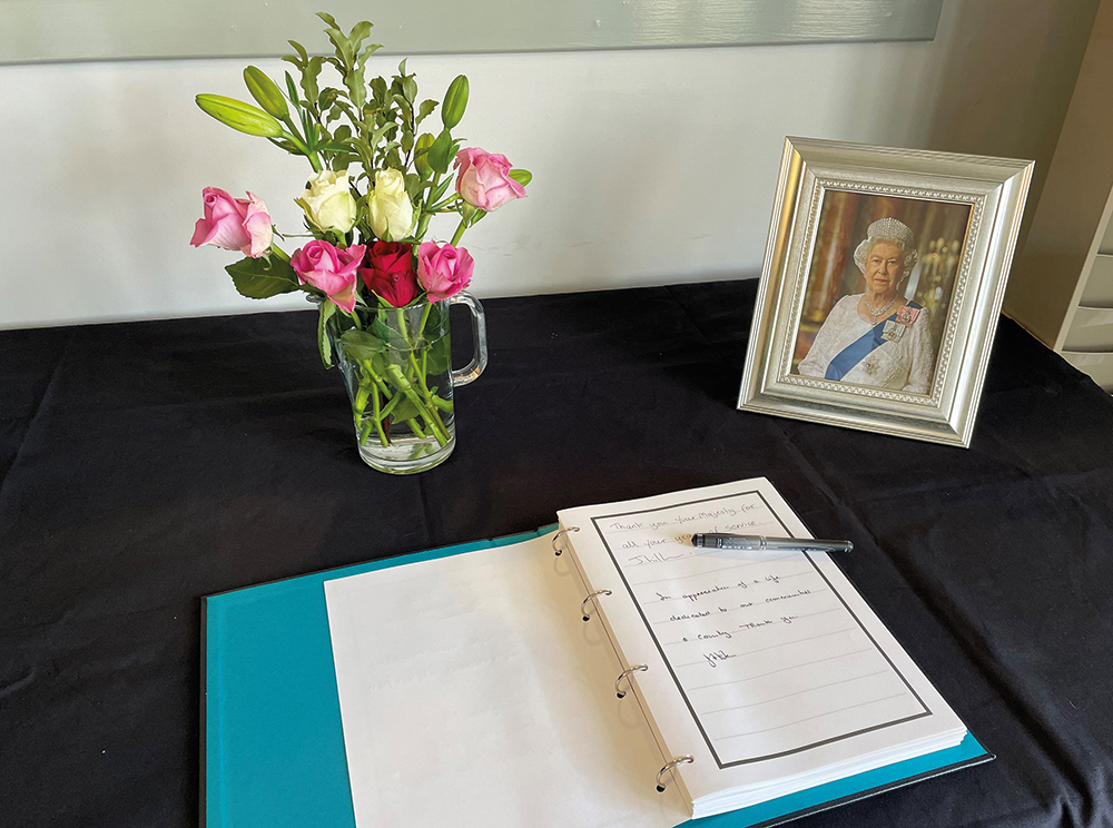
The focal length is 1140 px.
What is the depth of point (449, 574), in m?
0.979
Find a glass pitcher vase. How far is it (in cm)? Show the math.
Pixel: (405, 380)
Edge pixels: (399, 473), (407, 306)
Size in the image = √((407 − 399)² + (473 − 306)²) = 167 px
Physical size ≈ 15.4 cm
Depth = focal length × physical size ÷ size in the image = 1140 × 15.4 ÷ 167 = 105.1 cm
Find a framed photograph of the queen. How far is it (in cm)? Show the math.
Pixel: (883, 287)
Edge pixels: (829, 423), (936, 154)
Size in the image = √((936 − 829)² + (423 − 154)²) = 289 px
Physical size ≈ 28.9 cm
Depth = focal length × physical size ÷ size in the image = 1140 × 28.9 ÷ 289 = 114.0 cm
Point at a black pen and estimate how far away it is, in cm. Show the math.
Pixel: (768, 543)
Edge pixels: (692, 540), (853, 548)
Size in the image = √((853 − 692)² + (548 − 540)²) = 161 px
Physical size ≈ 13.9 cm
Depth = focal length × physical size ÷ size in the image = 1140 × 13.9 ÷ 161 = 98.4 cm
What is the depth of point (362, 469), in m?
1.113
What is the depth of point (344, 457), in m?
1.128
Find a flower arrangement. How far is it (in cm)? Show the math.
Pixel: (364, 226)
Edge pixels: (317, 16), (417, 450)
Size in the image = √((417 − 317)² + (450 − 16)²) = 445 px
Physical size ≈ 37.6 cm
Depth = focal length × physical size ÷ size in the image = 1140 × 37.6 ÷ 445 = 96.3 cm
